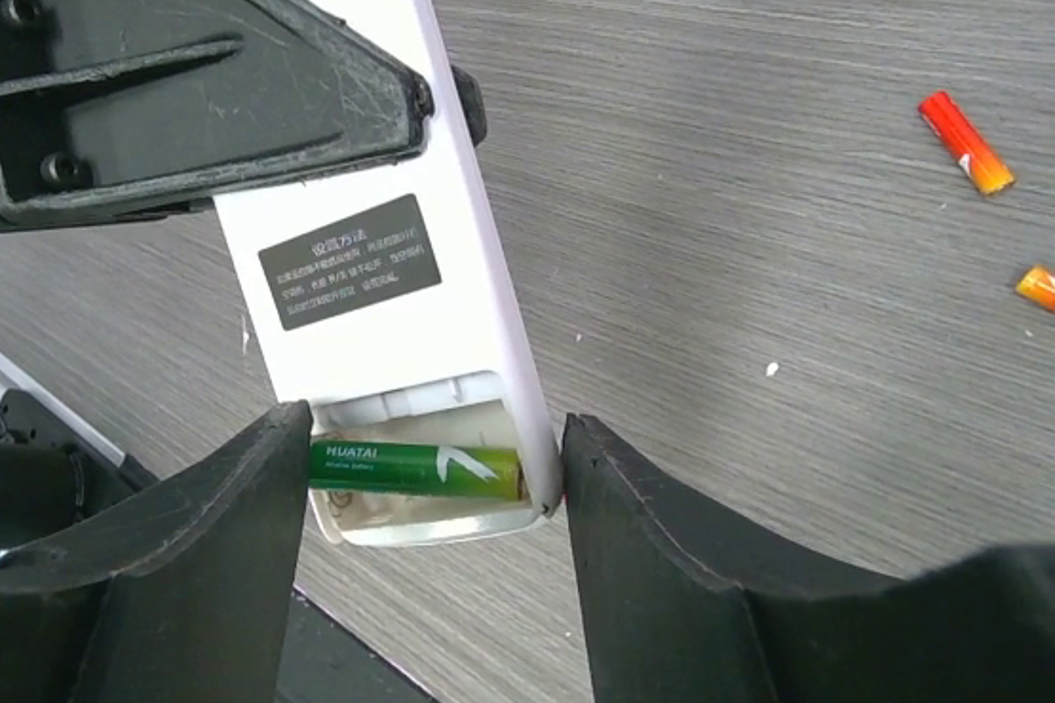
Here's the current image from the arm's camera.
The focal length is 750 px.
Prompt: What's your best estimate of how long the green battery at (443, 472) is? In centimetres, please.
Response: 4.1 centimetres

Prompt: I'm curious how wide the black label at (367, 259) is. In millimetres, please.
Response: 16 millimetres

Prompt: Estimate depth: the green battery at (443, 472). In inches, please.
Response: 5.5 inches

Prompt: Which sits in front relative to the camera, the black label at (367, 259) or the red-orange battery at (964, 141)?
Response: The black label

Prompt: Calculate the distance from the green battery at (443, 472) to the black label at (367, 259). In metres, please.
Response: 0.042 metres

